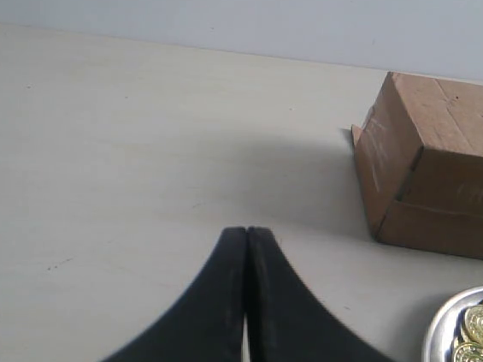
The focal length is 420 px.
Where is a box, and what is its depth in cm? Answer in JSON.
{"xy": [441, 170], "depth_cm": 31.8}
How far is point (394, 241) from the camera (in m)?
0.36
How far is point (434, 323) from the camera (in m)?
0.30
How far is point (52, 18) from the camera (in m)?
0.64
